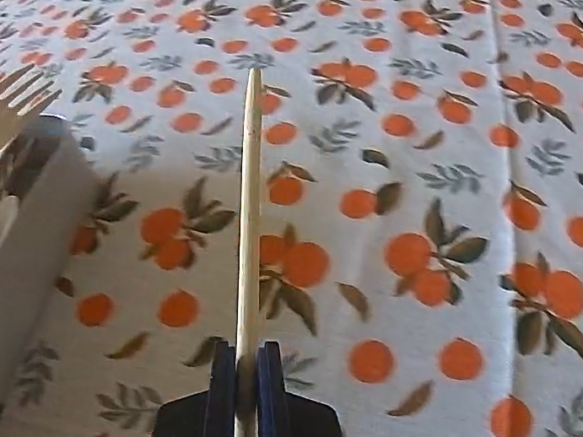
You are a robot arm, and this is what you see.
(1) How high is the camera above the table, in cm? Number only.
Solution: 22.2
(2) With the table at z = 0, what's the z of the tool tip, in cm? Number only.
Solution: 10.0
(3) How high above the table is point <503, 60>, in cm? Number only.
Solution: 0.0
